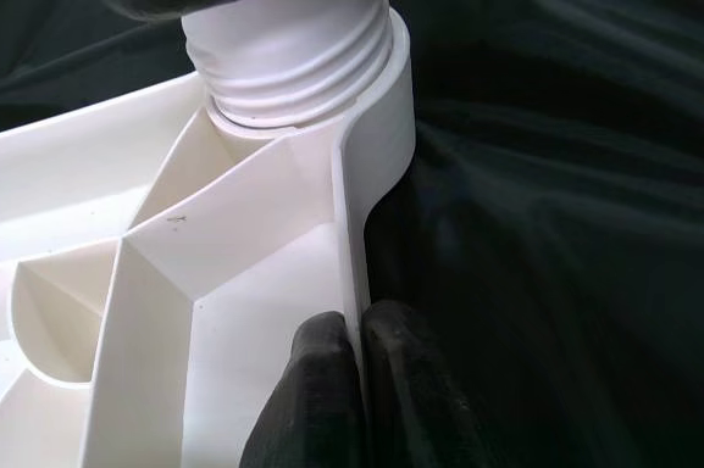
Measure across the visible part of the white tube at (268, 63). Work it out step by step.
Real size ≈ 4.7 cm
Edges: (194, 63), (384, 63)
Size in pixels = 384 − 194 = 190 px
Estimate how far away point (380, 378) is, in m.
0.07
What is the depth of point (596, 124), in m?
0.13
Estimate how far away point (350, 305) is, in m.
0.09
